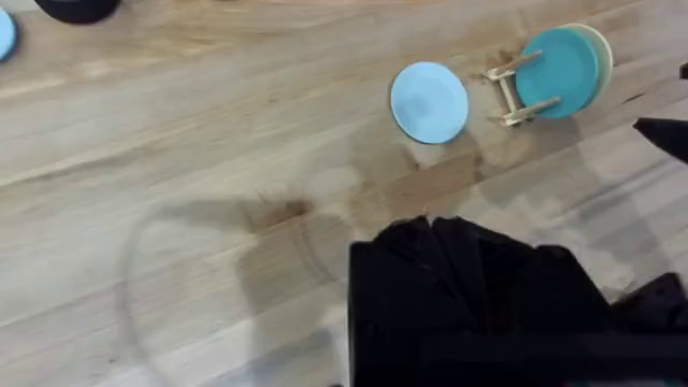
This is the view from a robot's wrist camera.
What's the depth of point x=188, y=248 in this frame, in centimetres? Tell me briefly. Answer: The distance between the lens and point x=188, y=248 is 44.5 cm.
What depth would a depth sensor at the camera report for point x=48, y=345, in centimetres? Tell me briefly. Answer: Measured from the camera, point x=48, y=345 is 40.1 cm away.
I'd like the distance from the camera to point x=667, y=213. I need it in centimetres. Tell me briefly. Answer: In this image, the depth of point x=667, y=213 is roughly 63.0 cm.
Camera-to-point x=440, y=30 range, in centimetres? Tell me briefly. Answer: The depth of point x=440, y=30 is 56.1 cm.
